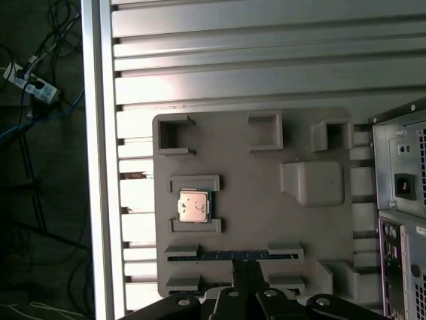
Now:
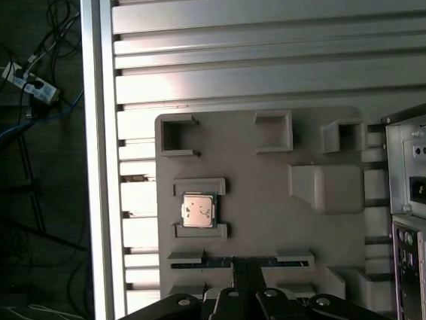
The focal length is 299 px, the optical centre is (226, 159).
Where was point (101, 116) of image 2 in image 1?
[101, 116]
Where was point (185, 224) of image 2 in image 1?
[181, 219]
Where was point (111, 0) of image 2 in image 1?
[111, 5]
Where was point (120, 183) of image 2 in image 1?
[119, 180]
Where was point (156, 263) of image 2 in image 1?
[154, 257]
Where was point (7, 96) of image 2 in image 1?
[9, 96]
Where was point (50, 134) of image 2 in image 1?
[51, 134]
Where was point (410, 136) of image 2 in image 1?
[395, 135]
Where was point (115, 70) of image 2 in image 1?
[115, 72]
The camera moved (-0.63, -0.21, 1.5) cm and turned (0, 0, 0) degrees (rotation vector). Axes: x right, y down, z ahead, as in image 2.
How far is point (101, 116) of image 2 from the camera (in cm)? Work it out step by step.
In image 1: (101, 116)
Lens distortion: small
Without the rotation = (101, 116) rotated by (0, 0, 0) degrees = (101, 116)
Shift in x = 101 - 101 = 0 px, too small to triangulate
Depth ≈ 33.3 cm
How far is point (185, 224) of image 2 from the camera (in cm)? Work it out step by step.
In image 1: (181, 219)
Lens distortion: small
Without the rotation = (181, 219) rotated by (0, 0, 0) degrees = (181, 219)
Shift in y = 219 - 224 = -5 px, too small to triangulate
Depth ≈ 30.5 cm
